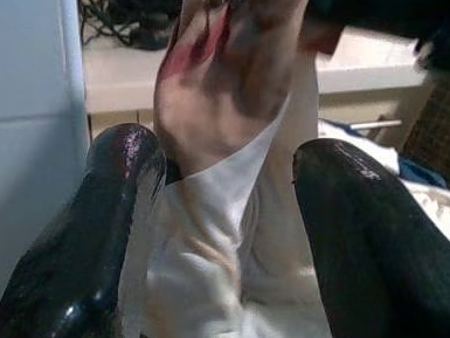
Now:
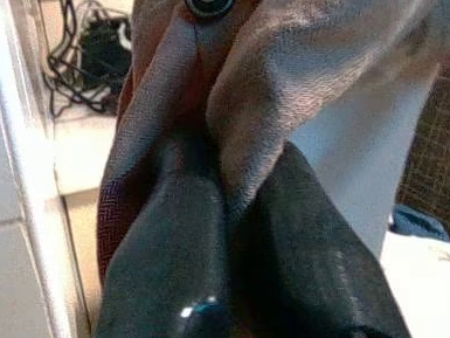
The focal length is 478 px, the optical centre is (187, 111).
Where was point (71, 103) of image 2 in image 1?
[99, 34]
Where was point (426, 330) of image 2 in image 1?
hidden
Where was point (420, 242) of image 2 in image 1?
[422, 189]
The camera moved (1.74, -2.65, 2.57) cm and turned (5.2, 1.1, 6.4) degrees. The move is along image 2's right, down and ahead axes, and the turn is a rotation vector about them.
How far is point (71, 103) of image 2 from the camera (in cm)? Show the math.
In image 1: (99, 34)
Lens distortion: small
Corrected for the turn = (99, 34) rotated by (-5.2, -1.1, -6.4) degrees = (85, 88)
Parallax in y = 88 − 103 = -15 px
Pixels from centre = 88 − 111 = -23 px
Depth = (focal length × move down − pixels from centre × move ahead) / parallax = (478 × (-2.65) − (-23) × 2.57) / (-15) = (-1266.7 − (-59.11)) / (-15) = -1207.59 / (-15) = 80.5 cm
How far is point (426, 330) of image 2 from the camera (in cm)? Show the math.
In image 1: hidden, so can't triangulate
Depth by eye ≈ 33.8 cm
